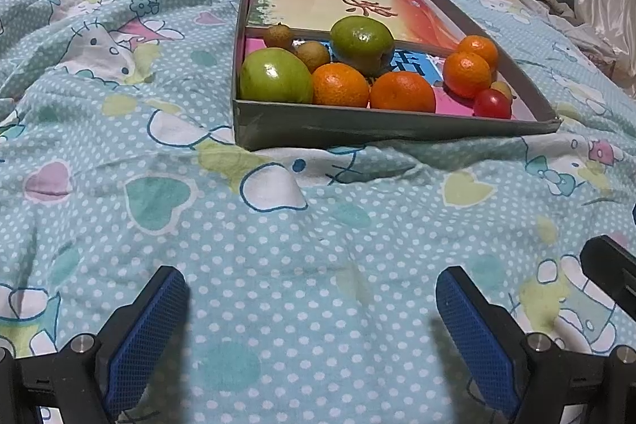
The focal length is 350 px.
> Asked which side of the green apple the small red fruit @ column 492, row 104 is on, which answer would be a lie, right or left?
left
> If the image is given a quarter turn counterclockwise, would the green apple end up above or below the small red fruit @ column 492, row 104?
below
